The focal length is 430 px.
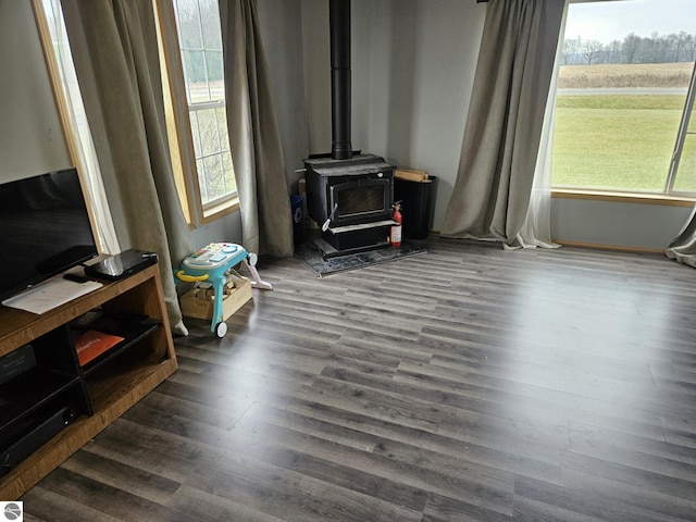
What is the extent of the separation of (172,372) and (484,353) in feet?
5.72

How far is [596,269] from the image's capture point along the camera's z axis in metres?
3.56

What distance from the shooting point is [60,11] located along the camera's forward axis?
206 centimetres

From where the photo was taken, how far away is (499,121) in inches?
151

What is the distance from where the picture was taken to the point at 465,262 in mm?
3750

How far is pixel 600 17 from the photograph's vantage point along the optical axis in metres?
3.63

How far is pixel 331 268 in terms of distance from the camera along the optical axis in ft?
11.8

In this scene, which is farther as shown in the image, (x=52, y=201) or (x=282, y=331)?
(x=282, y=331)

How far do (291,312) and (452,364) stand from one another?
1.15m

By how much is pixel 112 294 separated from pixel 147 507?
893mm

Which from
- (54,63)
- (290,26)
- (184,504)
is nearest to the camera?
(184,504)

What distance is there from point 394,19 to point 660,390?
366 centimetres

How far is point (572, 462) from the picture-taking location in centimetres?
175

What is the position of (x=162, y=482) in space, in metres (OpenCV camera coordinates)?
(-0.73, 0.87, 1.69)

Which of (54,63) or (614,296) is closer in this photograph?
(54,63)

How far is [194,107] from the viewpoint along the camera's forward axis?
3.15 metres

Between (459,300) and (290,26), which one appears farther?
(290,26)

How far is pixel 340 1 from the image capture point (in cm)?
349

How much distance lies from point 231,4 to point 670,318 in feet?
12.1

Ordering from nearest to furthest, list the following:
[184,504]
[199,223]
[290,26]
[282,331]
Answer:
[184,504] < [282,331] < [199,223] < [290,26]

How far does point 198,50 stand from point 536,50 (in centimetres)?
271

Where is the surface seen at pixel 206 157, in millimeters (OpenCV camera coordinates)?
(-1109, -812, 3359)

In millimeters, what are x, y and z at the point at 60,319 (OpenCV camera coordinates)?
(-1142, 231, 1706)
